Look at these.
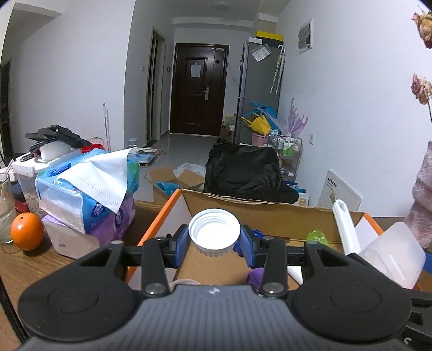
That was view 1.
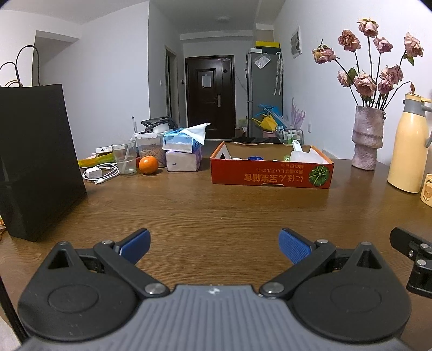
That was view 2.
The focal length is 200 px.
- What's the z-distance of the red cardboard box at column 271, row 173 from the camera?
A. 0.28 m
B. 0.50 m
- B. 0.50 m
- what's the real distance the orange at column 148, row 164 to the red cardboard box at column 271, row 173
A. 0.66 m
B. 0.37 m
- B. 0.37 m
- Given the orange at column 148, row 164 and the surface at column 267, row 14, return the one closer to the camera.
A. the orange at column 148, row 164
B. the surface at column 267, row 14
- A. the orange at column 148, row 164
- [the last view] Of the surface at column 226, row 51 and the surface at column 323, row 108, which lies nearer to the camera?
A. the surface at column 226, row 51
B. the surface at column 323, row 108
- B. the surface at column 323, row 108
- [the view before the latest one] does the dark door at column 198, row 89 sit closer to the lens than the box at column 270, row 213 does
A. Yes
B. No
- B. No
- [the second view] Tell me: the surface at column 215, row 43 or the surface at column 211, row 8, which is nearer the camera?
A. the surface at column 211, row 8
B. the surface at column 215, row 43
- A. the surface at column 211, row 8
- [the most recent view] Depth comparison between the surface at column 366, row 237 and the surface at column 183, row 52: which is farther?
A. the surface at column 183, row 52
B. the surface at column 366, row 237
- A. the surface at column 183, row 52
